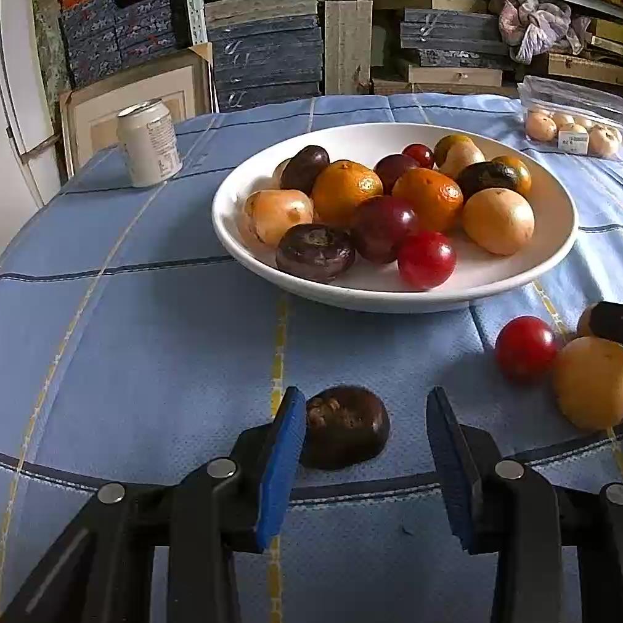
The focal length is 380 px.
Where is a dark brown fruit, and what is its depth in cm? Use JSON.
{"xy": [332, 425], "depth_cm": 11.5}
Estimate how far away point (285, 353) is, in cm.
19.3
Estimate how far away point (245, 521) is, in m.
0.065
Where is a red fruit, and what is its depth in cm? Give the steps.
Pixel: (427, 258)
Edge pixels: (399, 273), (452, 246)
Apparent size = √((452 - 399)² + (273 - 246)²) = 59 px
Actual size ≈ 3.2 cm
Distance from the camera = focal length · actual size / apparent size = 380 · 3.2 / 59 = 20.6 cm
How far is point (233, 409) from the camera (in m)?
0.168
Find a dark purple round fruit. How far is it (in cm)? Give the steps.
Pixel: (383, 222)
Edge pixels: (361, 254), (401, 199)
Apparent size = √((401 - 361)² + (254 - 199)²) = 68 px
Actual size ≈ 3.9 cm
Distance from the camera = focal length · actual size / apparent size = 380 · 3.9 / 68 = 21.8 cm
